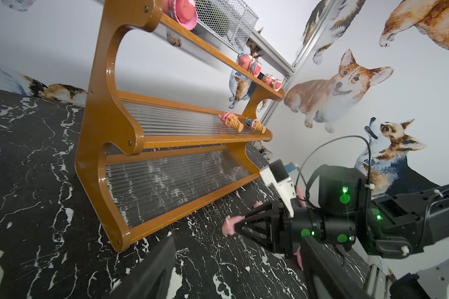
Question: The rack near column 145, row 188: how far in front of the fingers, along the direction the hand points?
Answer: 0.223 meters

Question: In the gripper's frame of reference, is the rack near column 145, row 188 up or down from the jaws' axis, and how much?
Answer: Down: 0.145 meters

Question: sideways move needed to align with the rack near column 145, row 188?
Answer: Left: 0.197 meters

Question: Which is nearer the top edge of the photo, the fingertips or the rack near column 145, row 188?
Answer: The rack near column 145, row 188

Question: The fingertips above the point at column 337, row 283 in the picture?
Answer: Yes

